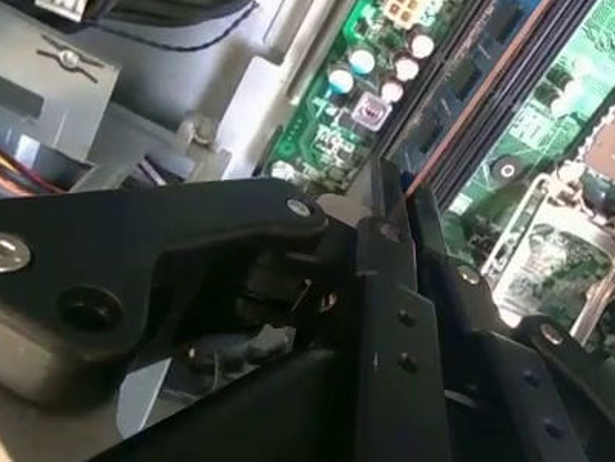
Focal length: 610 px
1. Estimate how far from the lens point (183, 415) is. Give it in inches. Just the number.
2.8
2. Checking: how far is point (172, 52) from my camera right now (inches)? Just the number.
8.9
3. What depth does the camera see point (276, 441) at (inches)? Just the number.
2.8
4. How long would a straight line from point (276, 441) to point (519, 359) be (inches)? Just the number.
1.7
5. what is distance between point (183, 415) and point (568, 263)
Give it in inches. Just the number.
8.3
